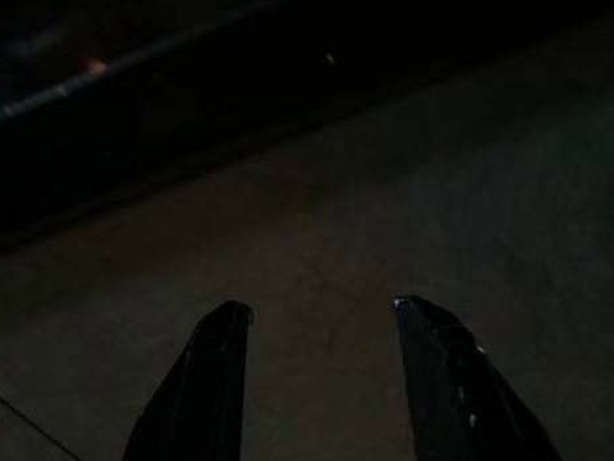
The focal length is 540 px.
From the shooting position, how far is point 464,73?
226mm

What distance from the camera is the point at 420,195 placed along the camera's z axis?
26.2cm

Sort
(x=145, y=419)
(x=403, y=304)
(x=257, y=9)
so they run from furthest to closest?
(x=257, y=9)
(x=403, y=304)
(x=145, y=419)

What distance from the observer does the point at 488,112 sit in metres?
0.24

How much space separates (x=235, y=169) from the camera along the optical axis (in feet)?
0.75

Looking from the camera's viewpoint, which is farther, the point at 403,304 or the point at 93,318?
the point at 93,318

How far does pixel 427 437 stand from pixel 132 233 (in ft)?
0.59

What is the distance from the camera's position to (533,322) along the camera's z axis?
13.73 inches

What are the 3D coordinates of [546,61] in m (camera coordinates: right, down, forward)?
(0.102, -0.072, 0.232)

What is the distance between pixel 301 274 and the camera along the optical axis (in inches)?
10.81

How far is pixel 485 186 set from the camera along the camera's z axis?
268mm

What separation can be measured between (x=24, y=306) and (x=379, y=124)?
0.18 meters

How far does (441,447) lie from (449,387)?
1.0 centimetres

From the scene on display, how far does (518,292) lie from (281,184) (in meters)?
0.17

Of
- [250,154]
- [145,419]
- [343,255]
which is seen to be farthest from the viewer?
[343,255]

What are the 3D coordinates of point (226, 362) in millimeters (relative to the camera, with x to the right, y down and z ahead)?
(-13, 21, 84)

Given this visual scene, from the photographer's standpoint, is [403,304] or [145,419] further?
[403,304]

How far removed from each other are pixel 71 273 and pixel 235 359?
0.598ft

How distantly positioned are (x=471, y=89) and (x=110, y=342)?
21.2 centimetres

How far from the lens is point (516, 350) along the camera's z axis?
0.36 m

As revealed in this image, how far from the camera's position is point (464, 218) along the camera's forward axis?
27.8 cm

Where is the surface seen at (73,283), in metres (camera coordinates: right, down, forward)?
(-0.109, 0.025, 0.247)

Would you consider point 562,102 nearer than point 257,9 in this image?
No
